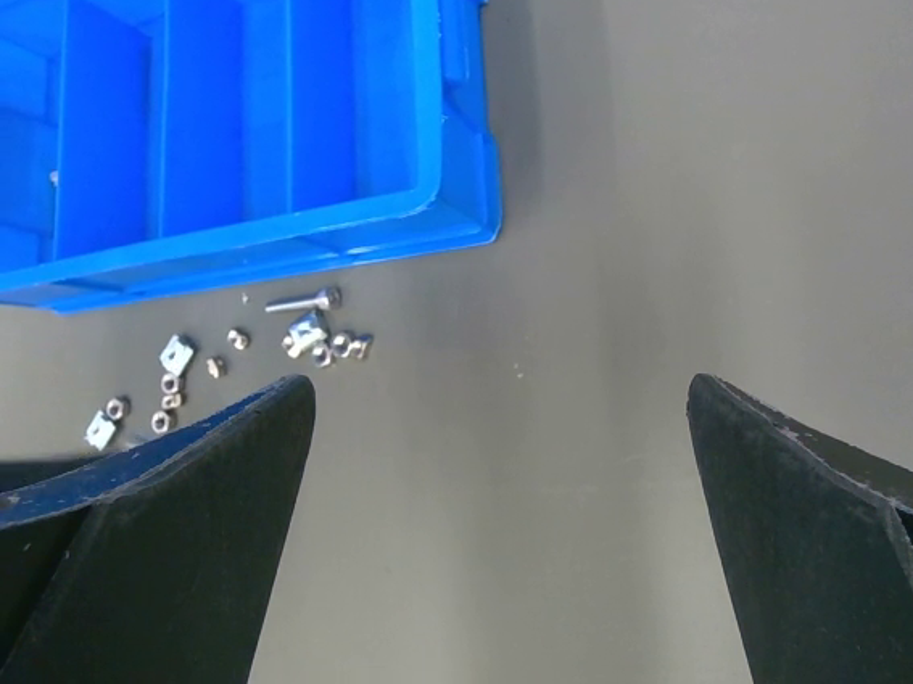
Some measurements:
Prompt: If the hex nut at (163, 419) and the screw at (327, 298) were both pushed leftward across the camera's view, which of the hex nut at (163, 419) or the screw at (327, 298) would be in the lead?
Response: the hex nut

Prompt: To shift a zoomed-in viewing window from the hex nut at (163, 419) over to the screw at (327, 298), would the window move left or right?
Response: right

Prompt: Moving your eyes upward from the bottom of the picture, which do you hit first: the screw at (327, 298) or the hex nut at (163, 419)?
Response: the hex nut

